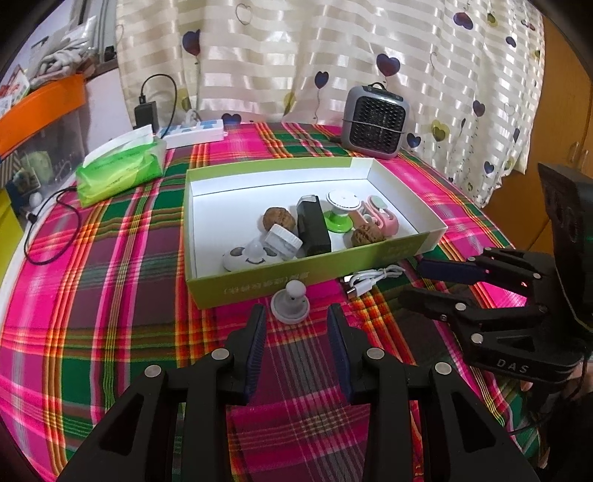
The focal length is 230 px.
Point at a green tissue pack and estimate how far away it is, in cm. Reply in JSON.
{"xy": [121, 169], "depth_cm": 22.1}
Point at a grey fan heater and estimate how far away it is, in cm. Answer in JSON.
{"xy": [376, 121], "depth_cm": 33.9}
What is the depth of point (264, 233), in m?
0.207
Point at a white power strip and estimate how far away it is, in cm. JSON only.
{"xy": [195, 132], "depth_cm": 34.0}
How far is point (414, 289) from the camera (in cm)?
14.2
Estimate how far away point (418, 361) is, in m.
0.137
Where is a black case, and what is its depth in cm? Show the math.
Position in the image: (313, 232)
Edge pixels: (297, 228), (325, 222)
Size in the image = √((325 − 297)² + (228 − 222)²) = 29 px
Actual size ≈ 2.4 cm
Depth = focal length × actual size / size in the image = 230 × 2.4 / 29 = 19.0 cm
